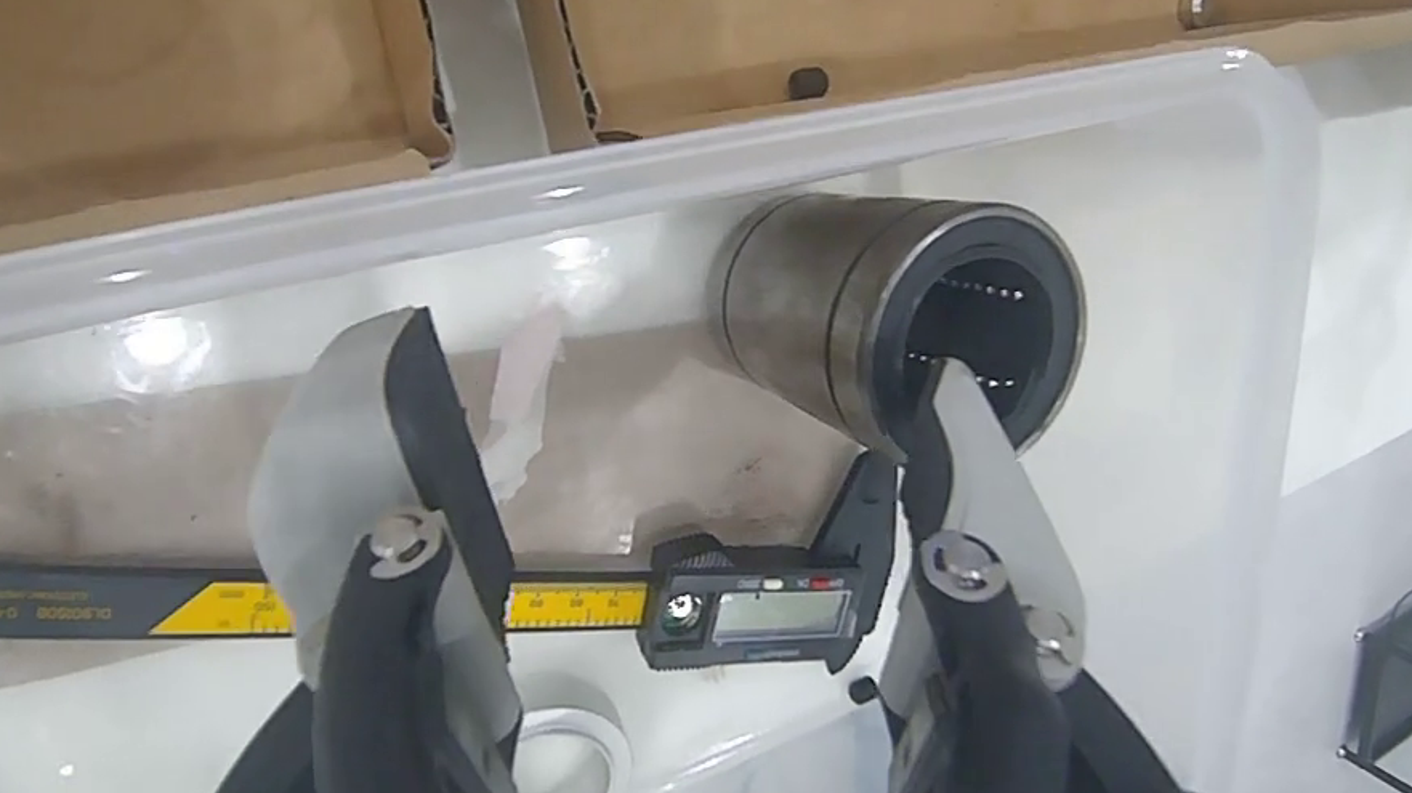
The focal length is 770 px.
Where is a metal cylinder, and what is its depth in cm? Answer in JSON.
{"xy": [839, 300], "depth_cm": 13.9}
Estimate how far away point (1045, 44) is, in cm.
20.8
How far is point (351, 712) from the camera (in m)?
0.077
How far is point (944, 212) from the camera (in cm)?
13.3
